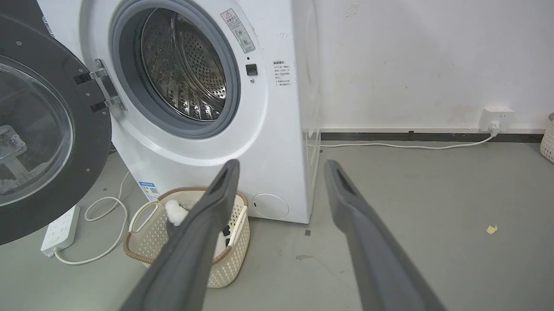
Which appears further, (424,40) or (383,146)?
(383,146)

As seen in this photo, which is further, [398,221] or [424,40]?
[424,40]

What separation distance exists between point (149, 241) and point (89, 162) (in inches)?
10.42

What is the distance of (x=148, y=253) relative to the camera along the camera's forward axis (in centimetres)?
58.2

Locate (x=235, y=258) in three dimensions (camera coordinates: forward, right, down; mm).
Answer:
(510, -96, 255)

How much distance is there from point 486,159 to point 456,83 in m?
0.320

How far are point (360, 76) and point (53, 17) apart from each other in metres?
0.968

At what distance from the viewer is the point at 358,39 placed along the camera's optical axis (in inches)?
31.74

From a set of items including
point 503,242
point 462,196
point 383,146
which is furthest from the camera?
point 383,146

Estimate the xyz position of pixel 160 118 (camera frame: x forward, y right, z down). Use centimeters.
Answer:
(59.0, -31.7, -9.4)

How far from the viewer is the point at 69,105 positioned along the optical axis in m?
0.481

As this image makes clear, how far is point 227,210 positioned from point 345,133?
100.2 centimetres

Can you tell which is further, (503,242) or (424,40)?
(424,40)

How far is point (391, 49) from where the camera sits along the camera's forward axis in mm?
797

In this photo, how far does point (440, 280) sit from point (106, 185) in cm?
135.1

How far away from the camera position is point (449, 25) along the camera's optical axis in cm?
70.8

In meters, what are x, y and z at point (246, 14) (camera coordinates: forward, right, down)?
(0.369, -0.049, -0.241)

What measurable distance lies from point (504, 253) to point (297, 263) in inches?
20.94

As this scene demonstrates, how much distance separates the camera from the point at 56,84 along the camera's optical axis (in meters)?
0.457

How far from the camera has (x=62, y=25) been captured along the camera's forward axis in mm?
481

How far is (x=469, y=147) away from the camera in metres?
0.873

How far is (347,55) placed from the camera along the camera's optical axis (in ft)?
2.768

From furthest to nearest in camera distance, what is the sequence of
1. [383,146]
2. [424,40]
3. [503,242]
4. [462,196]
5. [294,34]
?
[383,146] → [424,40] → [462,196] → [503,242] → [294,34]
